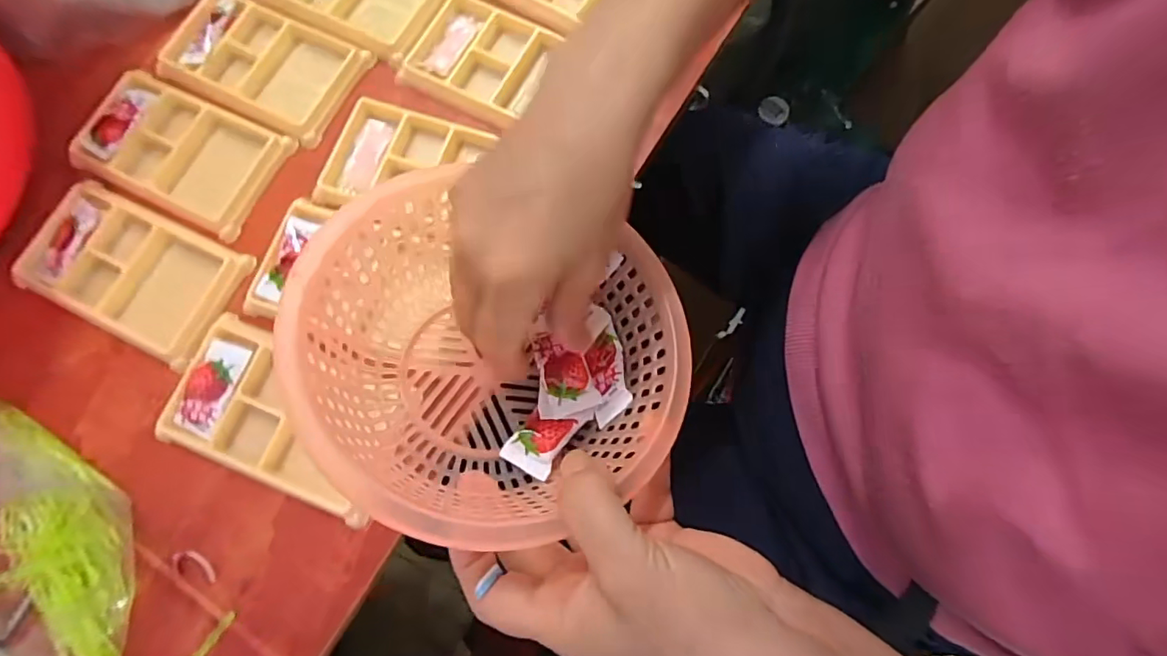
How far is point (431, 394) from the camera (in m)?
0.203
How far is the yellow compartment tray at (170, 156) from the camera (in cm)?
35.6
